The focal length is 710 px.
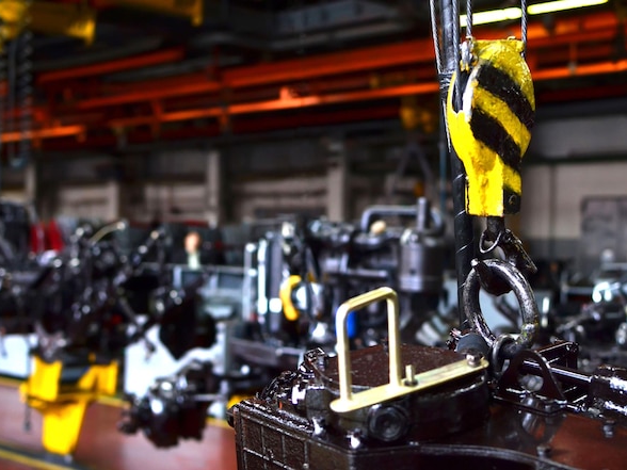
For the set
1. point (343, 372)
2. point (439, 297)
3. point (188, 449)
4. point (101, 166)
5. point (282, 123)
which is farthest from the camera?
point (101, 166)

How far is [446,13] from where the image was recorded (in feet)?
4.45

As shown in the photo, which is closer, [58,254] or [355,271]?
[355,271]

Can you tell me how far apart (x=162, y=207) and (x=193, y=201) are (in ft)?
3.65

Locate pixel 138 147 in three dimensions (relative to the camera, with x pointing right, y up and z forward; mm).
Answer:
(-3140, 1566, 12705)

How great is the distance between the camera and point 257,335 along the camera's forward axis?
4.24m

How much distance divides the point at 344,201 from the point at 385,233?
714 cm

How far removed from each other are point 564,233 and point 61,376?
25.4 feet

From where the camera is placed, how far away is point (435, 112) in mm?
8147

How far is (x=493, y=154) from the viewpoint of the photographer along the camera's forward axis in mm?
1255

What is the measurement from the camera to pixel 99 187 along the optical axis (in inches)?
623

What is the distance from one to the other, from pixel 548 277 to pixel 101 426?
3.77 metres

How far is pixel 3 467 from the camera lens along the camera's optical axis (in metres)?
4.83

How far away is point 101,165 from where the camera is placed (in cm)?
1501

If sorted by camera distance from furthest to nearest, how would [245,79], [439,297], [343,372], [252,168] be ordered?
[252,168] > [245,79] > [439,297] > [343,372]

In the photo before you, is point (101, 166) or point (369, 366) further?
point (101, 166)

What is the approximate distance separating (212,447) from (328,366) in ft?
13.8

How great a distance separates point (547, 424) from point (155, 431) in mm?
3174

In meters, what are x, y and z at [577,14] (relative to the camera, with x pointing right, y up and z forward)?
(1.93, 1.61, 5.19)

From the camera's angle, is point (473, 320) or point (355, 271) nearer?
point (473, 320)

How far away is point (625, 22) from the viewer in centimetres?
519

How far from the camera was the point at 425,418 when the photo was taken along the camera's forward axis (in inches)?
41.9

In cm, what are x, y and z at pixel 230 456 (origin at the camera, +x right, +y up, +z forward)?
(-58, -155, 495)
